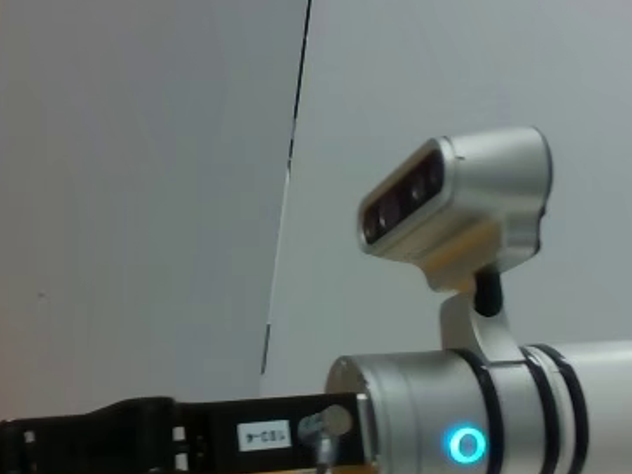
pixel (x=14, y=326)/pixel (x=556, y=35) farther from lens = pixel (x=556, y=35)
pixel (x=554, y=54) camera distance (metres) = 0.857
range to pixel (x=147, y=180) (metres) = 0.730
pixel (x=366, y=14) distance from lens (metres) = 0.921
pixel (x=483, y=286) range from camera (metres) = 0.404
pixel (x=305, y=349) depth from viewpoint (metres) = 0.907
